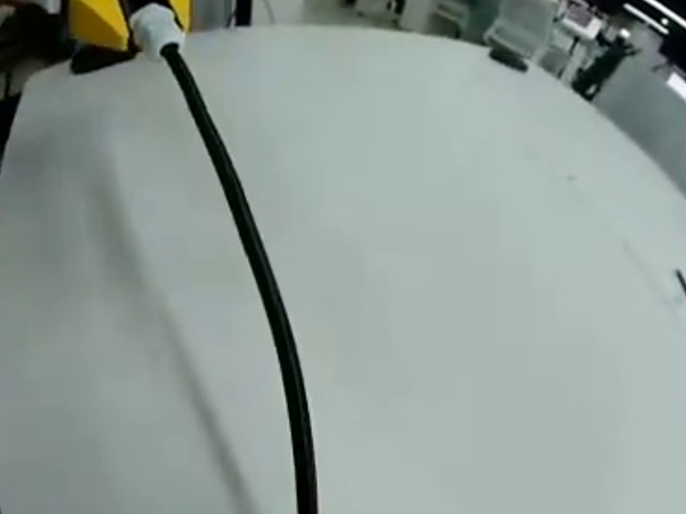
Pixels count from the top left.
Pixel 362,15 has a depth from the camera of three hundred ninety-one centimetres.
Looking through the camera, pixel 312,318 is about twenty-one centimetres away.
The distance between the lens and pixel 381,470 is sixteen centimetres.
